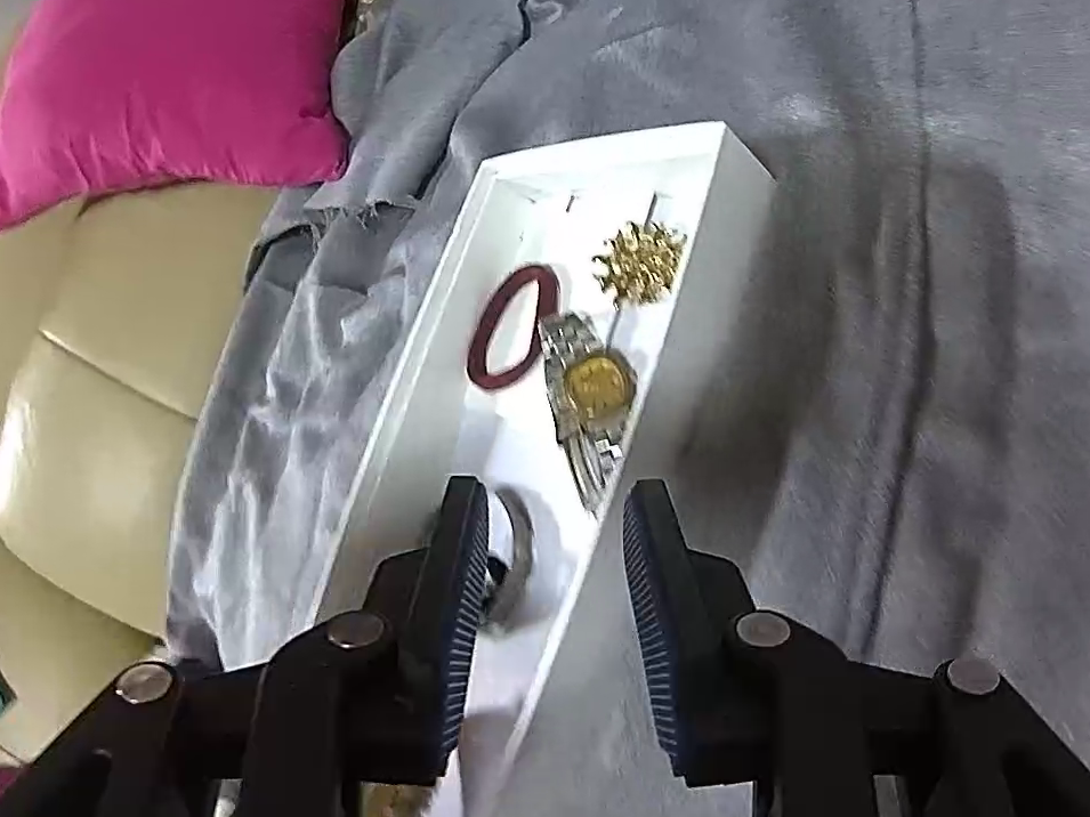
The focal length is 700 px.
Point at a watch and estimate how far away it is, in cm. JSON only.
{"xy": [591, 386], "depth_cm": 25.2}
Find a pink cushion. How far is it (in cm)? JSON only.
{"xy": [179, 46], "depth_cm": 51.5}
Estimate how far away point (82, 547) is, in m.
0.539
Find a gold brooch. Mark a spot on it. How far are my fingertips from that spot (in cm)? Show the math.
Where the fingertips would meet: pixel (550, 506), depth ~ 12.9 cm
Gold brooch: pixel (643, 257), depth ~ 26.1 cm
Forward = object depth - fingertip depth = 26.1 - 12.9 = 13.2 cm
Right of the fingertips ~ 3.6 cm
Down from the fingertips ~ -5.7 cm
Distance = sqrt(forward**2 + right**2 + down**2) = sqrt(13.2**2 + 3.6**2 + (-5.7)**2) = 14.8 cm
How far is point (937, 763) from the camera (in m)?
0.058
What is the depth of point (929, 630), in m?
0.143
